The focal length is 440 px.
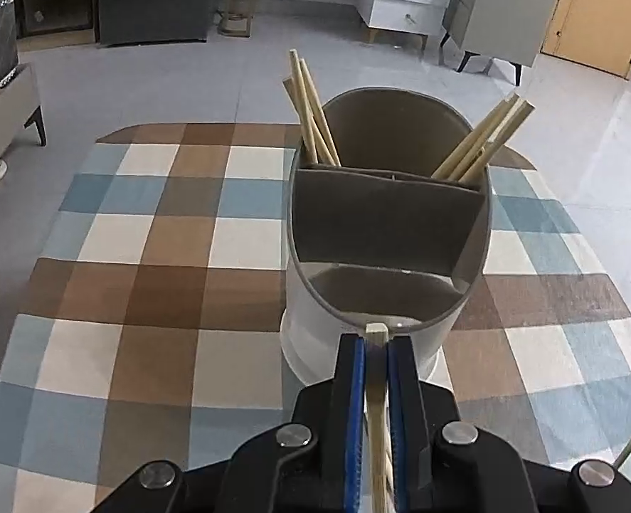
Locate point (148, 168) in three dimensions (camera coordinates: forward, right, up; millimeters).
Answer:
(453, -186, 94)

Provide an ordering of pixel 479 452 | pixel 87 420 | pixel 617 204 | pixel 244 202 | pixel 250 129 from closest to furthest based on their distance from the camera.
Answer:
pixel 479 452, pixel 87 420, pixel 244 202, pixel 250 129, pixel 617 204

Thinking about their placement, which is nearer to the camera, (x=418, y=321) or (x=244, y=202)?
(x=418, y=321)

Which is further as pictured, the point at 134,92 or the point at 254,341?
the point at 134,92

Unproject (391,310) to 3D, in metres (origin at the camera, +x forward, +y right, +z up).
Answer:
(0.227, 0.040, -0.029)

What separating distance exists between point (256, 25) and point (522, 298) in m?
1.889

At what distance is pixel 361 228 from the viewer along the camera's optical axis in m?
0.252

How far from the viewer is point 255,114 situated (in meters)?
1.250

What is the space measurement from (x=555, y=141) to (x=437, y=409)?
161.1 cm

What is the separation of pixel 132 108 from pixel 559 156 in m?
1.414

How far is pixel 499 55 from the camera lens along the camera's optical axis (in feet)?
5.351

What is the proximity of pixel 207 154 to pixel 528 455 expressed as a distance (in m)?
0.434

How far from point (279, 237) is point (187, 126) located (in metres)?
0.228

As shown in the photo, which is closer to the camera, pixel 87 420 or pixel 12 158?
pixel 87 420

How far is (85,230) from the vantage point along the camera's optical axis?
1.248 ft

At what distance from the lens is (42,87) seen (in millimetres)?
1296

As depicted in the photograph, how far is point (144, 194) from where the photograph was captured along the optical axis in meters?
0.422

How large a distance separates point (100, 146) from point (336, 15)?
1.992 metres

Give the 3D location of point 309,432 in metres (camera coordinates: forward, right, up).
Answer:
(0.080, -0.002, -0.034)

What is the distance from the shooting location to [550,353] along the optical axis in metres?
0.331

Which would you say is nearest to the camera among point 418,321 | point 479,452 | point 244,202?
point 479,452

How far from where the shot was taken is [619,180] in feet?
4.173

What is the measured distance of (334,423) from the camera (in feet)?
0.277
